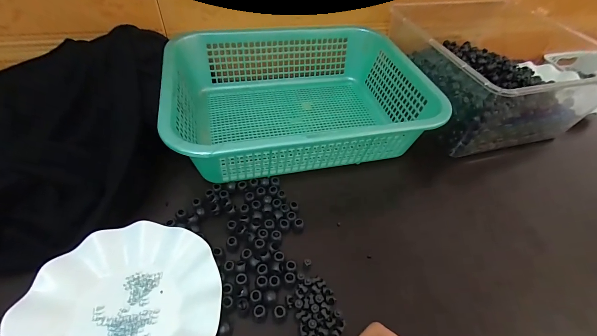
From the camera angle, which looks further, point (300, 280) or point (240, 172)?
point (240, 172)

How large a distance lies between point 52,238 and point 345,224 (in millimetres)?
341

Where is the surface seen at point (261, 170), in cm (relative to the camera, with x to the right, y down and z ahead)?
(-5.1, 0.4, 40.0)

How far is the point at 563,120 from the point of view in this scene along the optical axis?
19.37 inches

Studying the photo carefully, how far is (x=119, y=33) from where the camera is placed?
40.9cm

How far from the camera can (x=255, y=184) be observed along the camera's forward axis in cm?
40.4

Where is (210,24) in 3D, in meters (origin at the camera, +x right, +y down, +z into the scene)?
(-0.152, -0.246, 0.497)

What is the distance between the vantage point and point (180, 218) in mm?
361

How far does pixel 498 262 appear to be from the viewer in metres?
0.36

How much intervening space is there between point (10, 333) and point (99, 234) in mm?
105

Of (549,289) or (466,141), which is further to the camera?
(466,141)

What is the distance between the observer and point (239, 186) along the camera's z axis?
0.40m

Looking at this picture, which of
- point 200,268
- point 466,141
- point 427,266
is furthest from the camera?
point 466,141

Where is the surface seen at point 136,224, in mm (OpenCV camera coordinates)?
(-191, 67, 341)

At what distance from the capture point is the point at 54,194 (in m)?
0.33

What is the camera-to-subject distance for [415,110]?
0.46 meters

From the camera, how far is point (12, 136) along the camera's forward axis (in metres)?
0.33

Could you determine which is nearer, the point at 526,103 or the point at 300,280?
the point at 300,280

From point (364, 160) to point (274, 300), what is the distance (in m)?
0.24

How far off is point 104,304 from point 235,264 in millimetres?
133

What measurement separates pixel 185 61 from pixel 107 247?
1.006ft

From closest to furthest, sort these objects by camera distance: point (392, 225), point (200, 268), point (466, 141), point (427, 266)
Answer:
point (200, 268) → point (427, 266) → point (392, 225) → point (466, 141)

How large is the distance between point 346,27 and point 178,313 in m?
0.53
